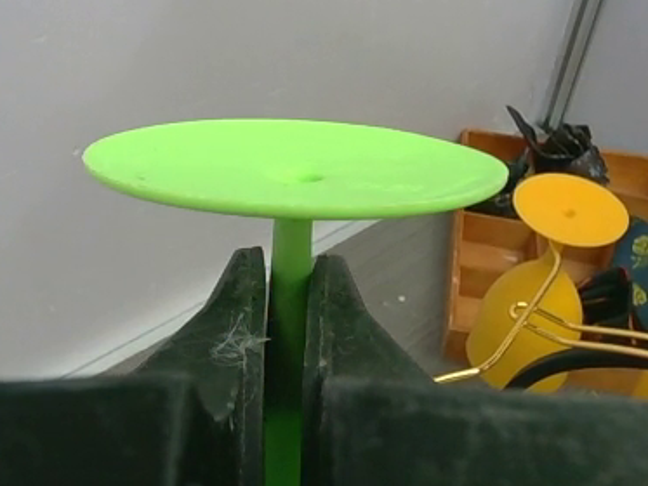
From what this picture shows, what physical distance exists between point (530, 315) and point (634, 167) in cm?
55.7

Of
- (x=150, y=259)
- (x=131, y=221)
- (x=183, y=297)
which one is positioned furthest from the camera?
(x=183, y=297)

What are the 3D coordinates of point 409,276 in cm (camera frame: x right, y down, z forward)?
(9.4, 3.7, 77.2)

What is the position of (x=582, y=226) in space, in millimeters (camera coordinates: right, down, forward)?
(171, -12, 458)

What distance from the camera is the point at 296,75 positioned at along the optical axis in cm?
64.0

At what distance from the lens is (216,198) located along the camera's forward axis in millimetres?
102

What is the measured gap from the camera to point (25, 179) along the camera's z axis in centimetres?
51.1

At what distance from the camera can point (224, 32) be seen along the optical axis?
55.6 cm

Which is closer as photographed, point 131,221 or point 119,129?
point 119,129

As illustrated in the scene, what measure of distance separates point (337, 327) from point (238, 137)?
2.27 inches

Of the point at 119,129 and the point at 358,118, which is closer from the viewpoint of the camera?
the point at 119,129

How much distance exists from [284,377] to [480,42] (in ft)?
2.504

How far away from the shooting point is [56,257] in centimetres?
57.5

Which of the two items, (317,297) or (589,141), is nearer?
(317,297)

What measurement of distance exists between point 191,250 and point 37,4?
30.3 cm

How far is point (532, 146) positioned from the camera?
82.0 cm

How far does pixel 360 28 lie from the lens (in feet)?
2.170

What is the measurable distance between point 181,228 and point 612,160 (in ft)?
1.861

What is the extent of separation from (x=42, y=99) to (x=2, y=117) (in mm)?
31

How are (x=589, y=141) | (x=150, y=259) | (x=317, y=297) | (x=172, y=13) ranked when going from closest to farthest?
(x=317, y=297)
(x=172, y=13)
(x=150, y=259)
(x=589, y=141)

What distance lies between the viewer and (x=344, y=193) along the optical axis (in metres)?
0.110

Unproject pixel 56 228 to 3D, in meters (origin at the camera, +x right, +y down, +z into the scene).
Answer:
(-0.223, -0.012, 0.557)

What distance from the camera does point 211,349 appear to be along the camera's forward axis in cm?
9.1
